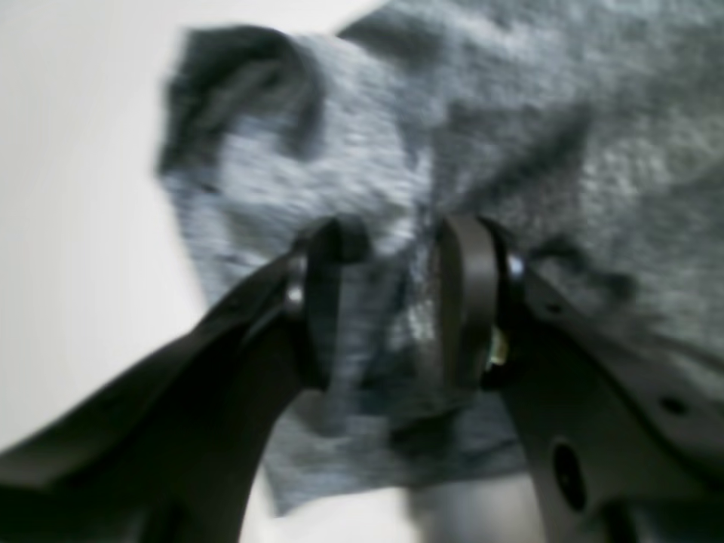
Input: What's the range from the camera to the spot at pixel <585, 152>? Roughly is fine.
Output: 5 in
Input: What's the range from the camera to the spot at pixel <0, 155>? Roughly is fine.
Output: 12 in
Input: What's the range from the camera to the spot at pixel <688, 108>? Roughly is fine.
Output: 4 in
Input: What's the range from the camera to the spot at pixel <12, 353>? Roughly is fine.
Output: 12 in
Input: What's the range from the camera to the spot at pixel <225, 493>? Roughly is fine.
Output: 3 in
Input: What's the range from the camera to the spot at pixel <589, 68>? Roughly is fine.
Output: 5 in
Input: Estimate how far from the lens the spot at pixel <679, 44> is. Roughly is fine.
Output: 4 in
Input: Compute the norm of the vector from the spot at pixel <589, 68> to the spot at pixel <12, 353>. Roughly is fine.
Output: 15 in
